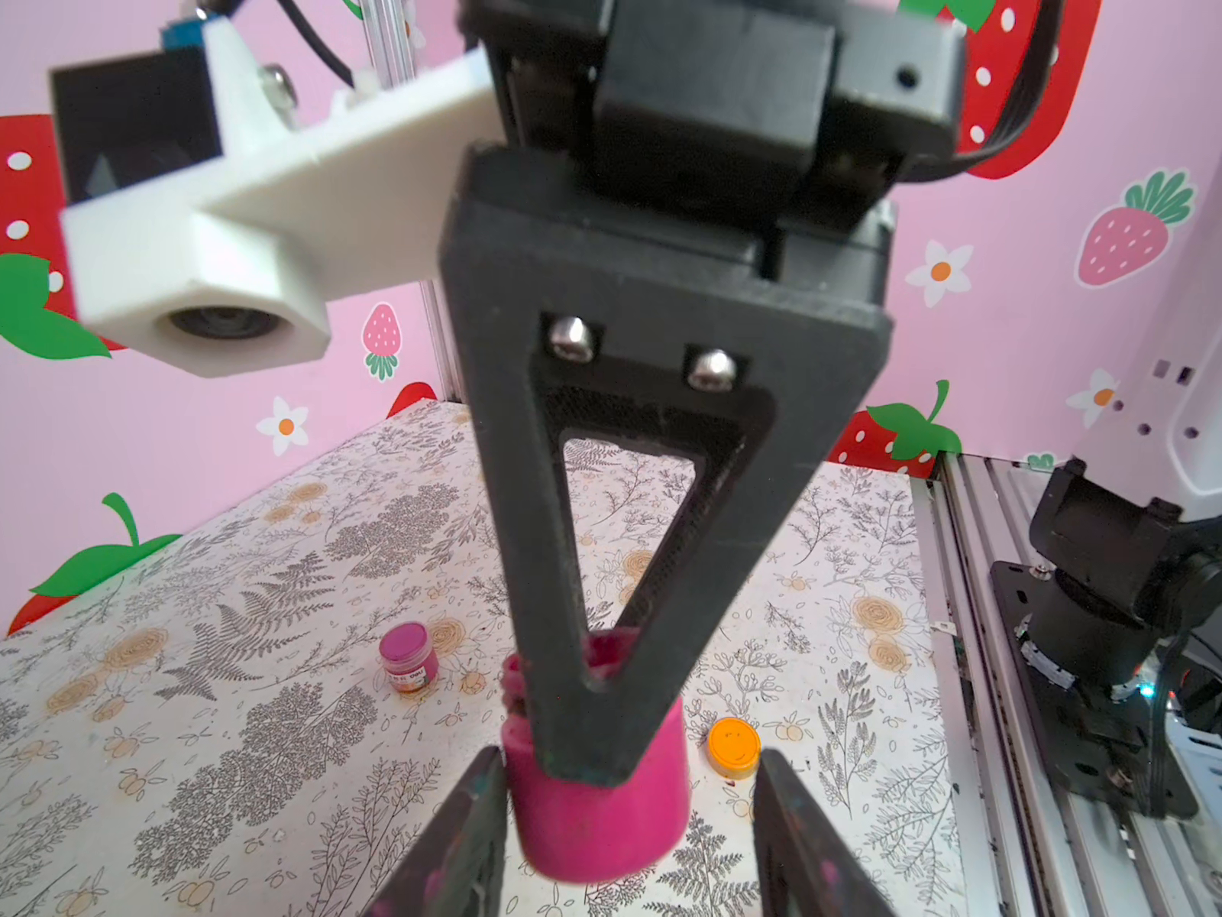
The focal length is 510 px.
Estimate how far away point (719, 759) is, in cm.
30.3
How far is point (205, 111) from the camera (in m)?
0.083
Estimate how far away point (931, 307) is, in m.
0.545
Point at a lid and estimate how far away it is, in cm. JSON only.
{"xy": [733, 746], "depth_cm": 30.8}
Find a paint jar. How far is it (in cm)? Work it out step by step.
Location: (407, 654)
Opposite edges: (397, 626), (419, 689)
Span in pixels = sqrt((419 - 397)^2 + (689 - 626)^2) = 67 px
Actual span: about 4.3 cm
Depth = focal length * actual span / span in pixels = 510 * 4.3 / 67 = 32.7 cm
